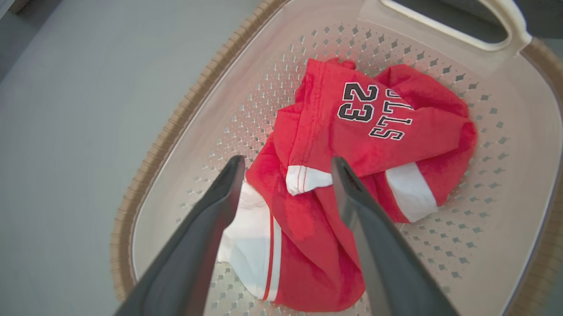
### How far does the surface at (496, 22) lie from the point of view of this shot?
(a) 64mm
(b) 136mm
(b) 136mm

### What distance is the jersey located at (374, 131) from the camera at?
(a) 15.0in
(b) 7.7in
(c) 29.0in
(b) 7.7in

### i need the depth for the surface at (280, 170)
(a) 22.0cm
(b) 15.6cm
(a) 22.0cm

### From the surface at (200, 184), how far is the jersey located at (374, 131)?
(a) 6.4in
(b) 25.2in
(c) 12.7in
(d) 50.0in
(a) 6.4in

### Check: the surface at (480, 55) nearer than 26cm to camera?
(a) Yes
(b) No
(a) Yes

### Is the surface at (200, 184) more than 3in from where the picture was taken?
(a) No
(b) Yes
(b) Yes

